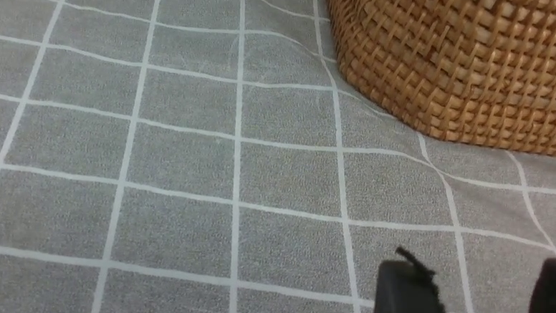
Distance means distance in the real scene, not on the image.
d(pixel (243, 270), pixel (213, 305))	20 millimeters.
pixel (329, 236) depth estimate	270 millimeters.
pixel (329, 236) to pixel (147, 73) straight line	118 millimeters.
deeper object, pixel (213, 305) vs pixel (147, 73)	Pixel (147, 73).
larger camera distance pixel (242, 75) or pixel (243, 270)	Pixel (242, 75).
viewer distance to pixel (457, 136)	334 millimeters.
distance camera to pixel (221, 304)	234 millimeters.
pixel (221, 304) distance from pixel (457, 136)	161 millimeters.
